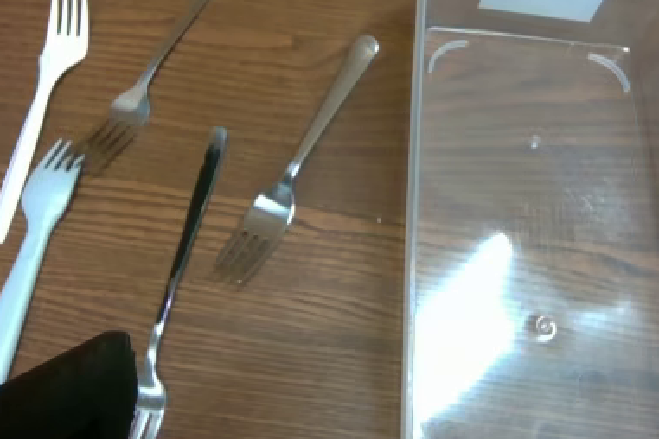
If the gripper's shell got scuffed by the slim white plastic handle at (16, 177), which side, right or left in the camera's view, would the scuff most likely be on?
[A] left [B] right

[A] left

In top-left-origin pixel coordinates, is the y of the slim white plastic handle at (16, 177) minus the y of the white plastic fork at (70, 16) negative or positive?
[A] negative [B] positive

[B] positive

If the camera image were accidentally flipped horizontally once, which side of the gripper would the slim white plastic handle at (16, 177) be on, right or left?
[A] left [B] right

[B] right

